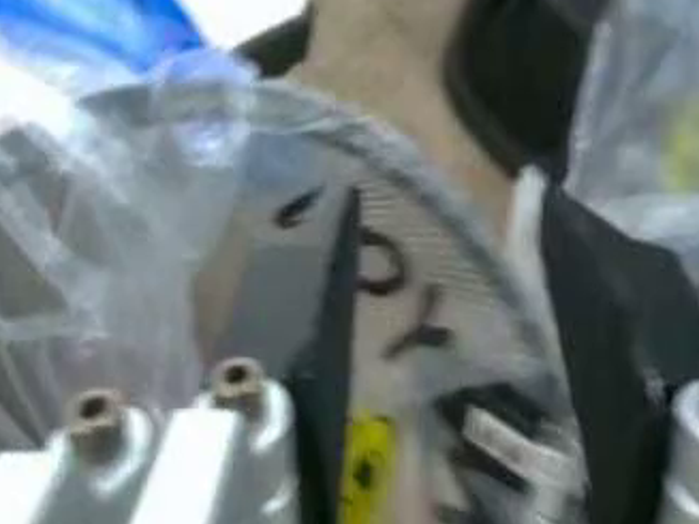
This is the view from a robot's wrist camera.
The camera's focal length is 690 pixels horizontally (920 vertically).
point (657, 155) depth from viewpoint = 27.5 inches
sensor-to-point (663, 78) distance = 26.4 inches
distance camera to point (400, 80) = 33.6 inches
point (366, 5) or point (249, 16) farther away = point (366, 5)
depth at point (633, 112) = 27.3 inches
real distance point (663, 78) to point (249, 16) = 16.4 inches
